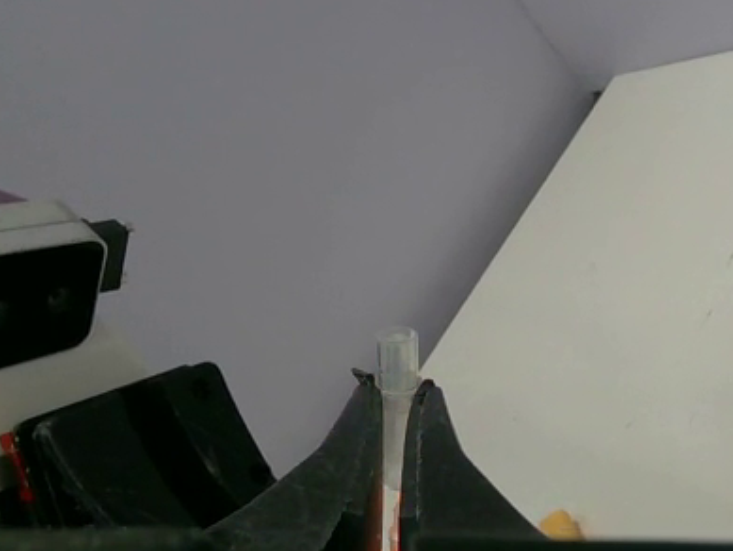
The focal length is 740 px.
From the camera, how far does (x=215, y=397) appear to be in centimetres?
23.5

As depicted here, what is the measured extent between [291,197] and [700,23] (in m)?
0.458

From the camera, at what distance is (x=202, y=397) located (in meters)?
0.232

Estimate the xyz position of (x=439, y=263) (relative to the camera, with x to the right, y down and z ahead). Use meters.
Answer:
(0.085, -0.013, 0.847)

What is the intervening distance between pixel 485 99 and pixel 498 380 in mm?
358

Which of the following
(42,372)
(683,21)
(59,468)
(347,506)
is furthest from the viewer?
(683,21)

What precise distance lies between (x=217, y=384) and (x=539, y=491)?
1.265ft

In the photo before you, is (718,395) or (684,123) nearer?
(718,395)

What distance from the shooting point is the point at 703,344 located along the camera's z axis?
1.731 feet

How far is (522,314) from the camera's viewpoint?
71.6 centimetres

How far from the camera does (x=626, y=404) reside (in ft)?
1.787

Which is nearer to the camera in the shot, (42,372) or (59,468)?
(59,468)

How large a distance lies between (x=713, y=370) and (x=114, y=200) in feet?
1.710

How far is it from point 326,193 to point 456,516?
2.329 feet

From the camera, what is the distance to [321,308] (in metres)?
0.781

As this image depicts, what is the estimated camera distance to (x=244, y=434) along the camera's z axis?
0.761ft

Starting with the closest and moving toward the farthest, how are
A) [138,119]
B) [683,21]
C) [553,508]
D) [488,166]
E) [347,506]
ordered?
[347,506]
[553,508]
[138,119]
[683,21]
[488,166]

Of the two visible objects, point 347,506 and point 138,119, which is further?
point 138,119

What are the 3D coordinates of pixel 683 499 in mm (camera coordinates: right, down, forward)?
(206, 145, 459)

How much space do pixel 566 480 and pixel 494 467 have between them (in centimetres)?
7.9

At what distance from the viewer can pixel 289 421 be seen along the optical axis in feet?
2.524

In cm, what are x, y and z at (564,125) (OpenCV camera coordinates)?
(25.1, -18.9, 92.7)

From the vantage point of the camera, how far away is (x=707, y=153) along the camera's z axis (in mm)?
666
